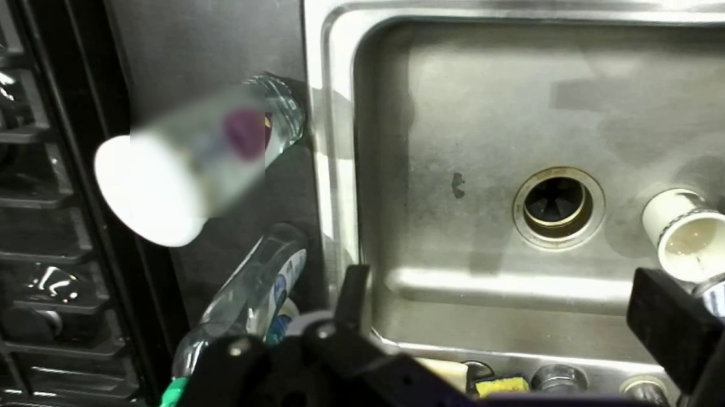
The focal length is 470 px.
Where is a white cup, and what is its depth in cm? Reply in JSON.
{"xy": [696, 236], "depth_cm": 56.4}
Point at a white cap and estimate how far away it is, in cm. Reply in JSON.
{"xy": [147, 183], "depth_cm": 26.2}
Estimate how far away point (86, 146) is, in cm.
43.0
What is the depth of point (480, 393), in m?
0.57
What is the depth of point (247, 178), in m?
0.34
